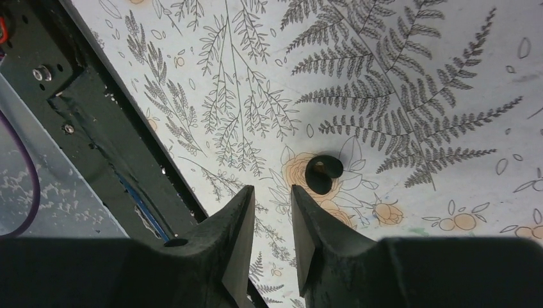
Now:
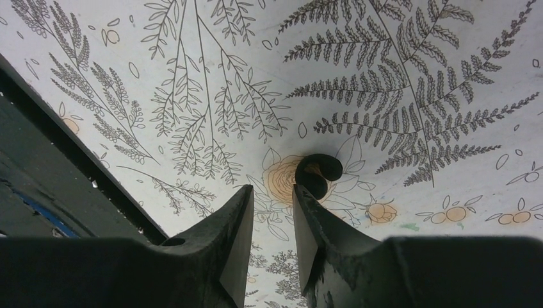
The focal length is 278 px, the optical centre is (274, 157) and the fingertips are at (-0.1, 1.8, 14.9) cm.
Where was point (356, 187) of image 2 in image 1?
[361, 185]
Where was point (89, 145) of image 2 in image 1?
[162, 139]
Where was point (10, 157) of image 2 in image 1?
[116, 147]
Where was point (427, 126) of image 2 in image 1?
[417, 128]
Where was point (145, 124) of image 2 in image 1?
[197, 124]
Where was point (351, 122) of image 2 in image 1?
[349, 124]
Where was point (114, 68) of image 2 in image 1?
[180, 83]
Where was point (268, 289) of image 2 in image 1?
[292, 284]
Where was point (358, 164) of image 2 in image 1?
[360, 163]
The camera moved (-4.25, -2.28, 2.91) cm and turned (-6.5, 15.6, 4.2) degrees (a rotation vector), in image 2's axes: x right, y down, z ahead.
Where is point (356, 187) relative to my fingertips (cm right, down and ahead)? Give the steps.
Match in image 1: (361, 185)
Lens distortion: small
With the camera's turn undone = (361, 185) rotated by (6.5, -15.6, -4.2) degrees = (283, 149)
Parallax in x = 283 − 356 = -73 px
Pixels from centre = 283 − 274 = 9 px
Depth = (focal length × move right − pixels from centre × move ahead) ÷ parallax = (278 × (-4.25) − 9 × 2.91) ÷ (-73) = (-1181.5 − 26.19) ÷ (-73) = -1207.69 ÷ (-73) = 16.5 cm
Right of the camera = (x − centre x) × depth ÷ focal length = (356 − 274) × 16.5 ÷ 278 = 4.9 cm
Down from the camera = (y − centre y) × depth ÷ focal length = (187 − 157) × 16.5 ÷ 278 = 1.8 cm
From the fingertips = (right, down, depth) − fingertips = (4.9, 1.8, 16.5) − (-0.1, 1.8, 14.9) = (5.0, 0.0, 1.6) cm
If I closed now, would that point be between the fingertips? no
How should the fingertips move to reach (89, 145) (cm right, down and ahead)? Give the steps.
Match in image 1: (162, 139)
Lens distortion: small
With the camera's turn undone = (162, 139) rotated by (6.5, -15.6, -4.2) degrees = (55, 114)
Parallax in x = 55 − 89 = -34 px
Pixels from centre = 55 − 274 = -219 px
Depth = (focal length × move right − pixels from centre × move ahead) ÷ parallax = (278 × (-4.25) − (-219) × 2.91) ÷ (-34) = (-1181.5 − (-637.29)) ÷ (-34) = -544.21 ÷ (-34) = 16.0 cm
Right of the camera ≈ -10.8 cm
Down from the camera ≈ -0.7 cm
From the fingertips = (right, down, depth) − fingertips = (-10.8, -0.7, 16.0) − (-0.1, 1.8, 14.9) = (-10.7, -2.5, 1.1) cm
If I closed now, would that point be between the fingertips? no
